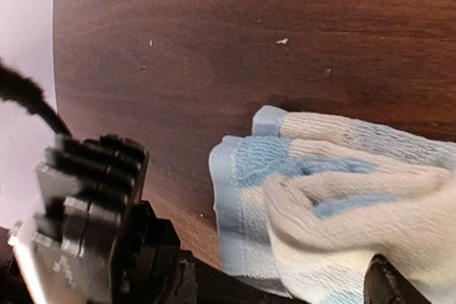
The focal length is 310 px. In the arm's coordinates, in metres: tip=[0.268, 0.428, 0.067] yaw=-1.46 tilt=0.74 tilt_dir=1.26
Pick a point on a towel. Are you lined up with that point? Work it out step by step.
Towel: pixel (320, 193)
Spot straight below the gripper: (303, 255)
Error right in the image ~ -0.001 m
Error up in the image ~ 0.020 m
Image right, in the arm's axes = (cos(yaw), sin(yaw)) = (cos(-1.46), sin(-1.46)) = (0.111, -0.994)
Image up, in the arm's axes = (-sin(yaw), cos(yaw)) = (0.994, 0.111)
Move = error right * image right + error up * image up = -0.001 * (0.111, -0.994) + 0.020 * (0.994, 0.111) = (0.020, 0.003) m
Target = tip + move = (0.268, 0.428) + (0.020, 0.003) = (0.288, 0.431) m
Distance to move = sqrt(0.020**2 + 0.003**2) = 0.02022 m
Lined up (within 0.02 m)? 0.02022 >= 0.02, so no
